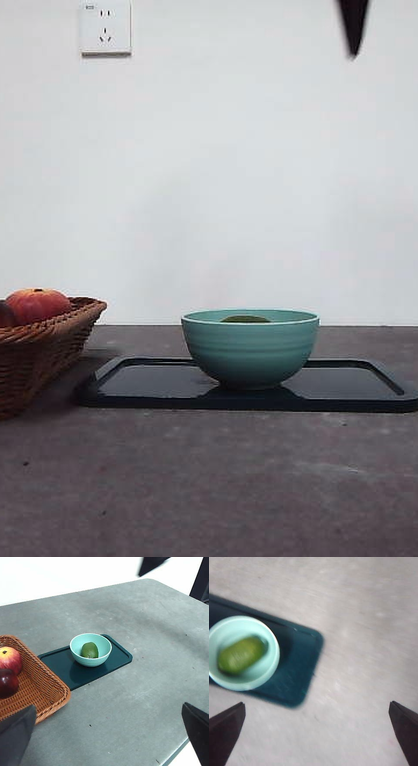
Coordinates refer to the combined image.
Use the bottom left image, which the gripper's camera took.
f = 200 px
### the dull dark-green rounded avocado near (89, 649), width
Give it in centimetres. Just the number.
5

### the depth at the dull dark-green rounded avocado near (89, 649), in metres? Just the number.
0.57

